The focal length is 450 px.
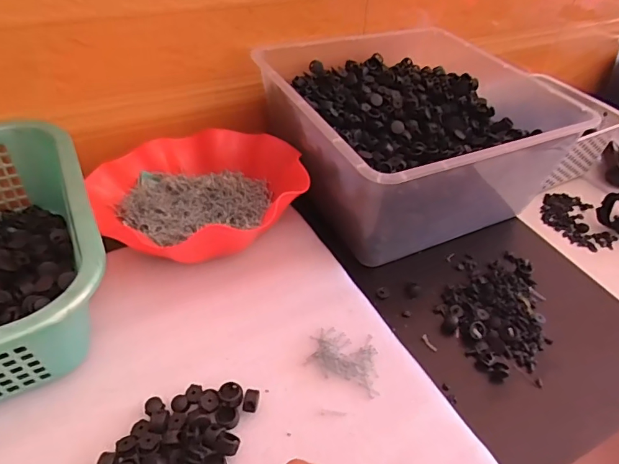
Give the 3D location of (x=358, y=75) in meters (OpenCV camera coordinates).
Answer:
(0.068, -0.213, 0.607)

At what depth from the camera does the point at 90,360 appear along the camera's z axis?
38.6 cm

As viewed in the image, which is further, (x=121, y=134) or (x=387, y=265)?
(x=121, y=134)

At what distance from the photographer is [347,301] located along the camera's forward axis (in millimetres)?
434

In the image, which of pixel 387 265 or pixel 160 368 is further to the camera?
pixel 387 265

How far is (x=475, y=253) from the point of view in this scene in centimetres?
50.9

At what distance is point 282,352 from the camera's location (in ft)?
1.29

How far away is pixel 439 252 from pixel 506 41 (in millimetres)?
696

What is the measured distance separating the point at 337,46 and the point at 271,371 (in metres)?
0.44

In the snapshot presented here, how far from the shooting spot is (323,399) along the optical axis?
1.185ft

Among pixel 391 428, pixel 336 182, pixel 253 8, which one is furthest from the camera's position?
pixel 253 8

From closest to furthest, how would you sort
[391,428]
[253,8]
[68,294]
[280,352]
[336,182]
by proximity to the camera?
1. [68,294]
2. [391,428]
3. [280,352]
4. [336,182]
5. [253,8]

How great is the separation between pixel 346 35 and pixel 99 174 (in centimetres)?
36.6

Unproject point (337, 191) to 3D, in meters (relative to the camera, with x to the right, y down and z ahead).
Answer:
(0.030, -0.042, 0.468)

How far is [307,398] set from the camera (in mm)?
362

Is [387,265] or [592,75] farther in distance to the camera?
[592,75]

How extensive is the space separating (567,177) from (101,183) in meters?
0.76

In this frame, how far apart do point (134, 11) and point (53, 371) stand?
362 mm

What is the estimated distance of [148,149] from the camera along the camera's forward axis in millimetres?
558

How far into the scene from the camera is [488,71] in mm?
594

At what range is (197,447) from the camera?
1.047 ft

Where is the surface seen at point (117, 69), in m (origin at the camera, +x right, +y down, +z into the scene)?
(-0.214, -0.182, 0.513)

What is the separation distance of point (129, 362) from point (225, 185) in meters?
0.23
